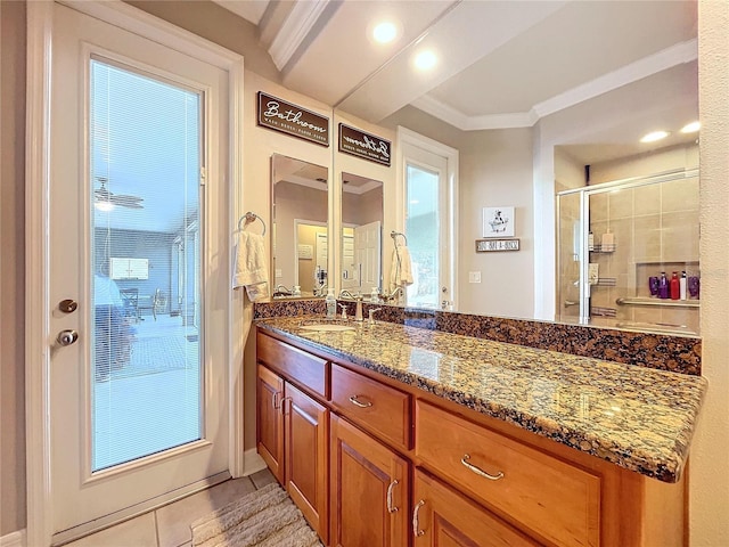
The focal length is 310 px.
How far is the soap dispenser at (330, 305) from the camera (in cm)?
198.8
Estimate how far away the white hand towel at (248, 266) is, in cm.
167.2
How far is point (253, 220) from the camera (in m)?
1.76
